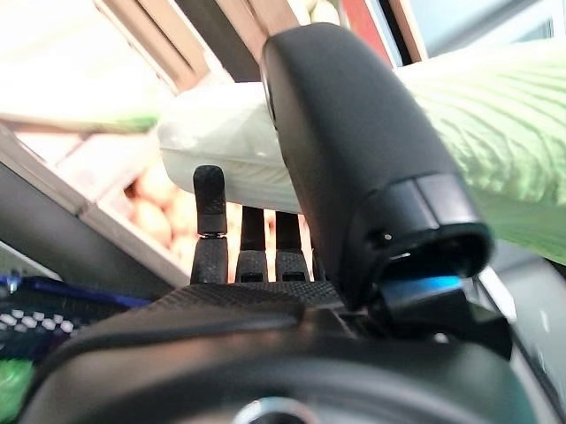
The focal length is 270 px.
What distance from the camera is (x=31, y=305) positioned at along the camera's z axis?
396 millimetres

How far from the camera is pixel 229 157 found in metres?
0.125

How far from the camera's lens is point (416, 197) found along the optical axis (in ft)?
0.175

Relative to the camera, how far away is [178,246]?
46.2 centimetres

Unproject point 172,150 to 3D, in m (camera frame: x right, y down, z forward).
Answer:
(-0.055, -0.029, 0.139)

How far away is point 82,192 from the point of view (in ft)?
1.187

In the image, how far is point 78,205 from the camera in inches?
15.01

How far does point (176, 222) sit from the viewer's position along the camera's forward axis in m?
0.473

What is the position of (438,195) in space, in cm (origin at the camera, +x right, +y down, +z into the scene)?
(3.1, -0.2, 5.3)

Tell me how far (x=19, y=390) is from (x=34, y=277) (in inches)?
8.61

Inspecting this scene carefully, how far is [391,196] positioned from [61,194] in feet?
1.496

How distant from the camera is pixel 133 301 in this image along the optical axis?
0.492 metres

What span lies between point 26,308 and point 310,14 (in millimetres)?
723

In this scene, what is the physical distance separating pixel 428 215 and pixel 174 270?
1.504 ft

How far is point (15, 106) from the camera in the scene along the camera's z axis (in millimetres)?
413

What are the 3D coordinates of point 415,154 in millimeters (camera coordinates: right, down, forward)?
(29, -11, 58)

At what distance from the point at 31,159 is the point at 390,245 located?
0.440 m
